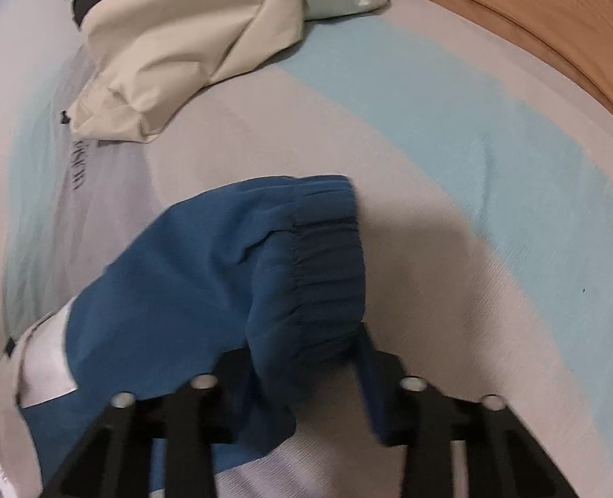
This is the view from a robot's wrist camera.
- Compared with the crumpled beige garment at pixel <170, 51>, is point <533, 299> farther from the camera? (Y/N)
- N
- How far away does point <541, 231> sit from the point where this was shot (millimeters)?
- ~113 mm
- The crumpled beige garment at pixel <170, 51> to point <365, 444>, how far (millimeters)?
- ~334 mm
- which one is more distant point <170, 89> or point <505, 92>
- point <170, 89>
- How far away from the viewer does point <310, 412> sit (millimeters)?
- ~106 mm
- depth of point <365, 444>
I need it in millimeters.
- ~96 mm
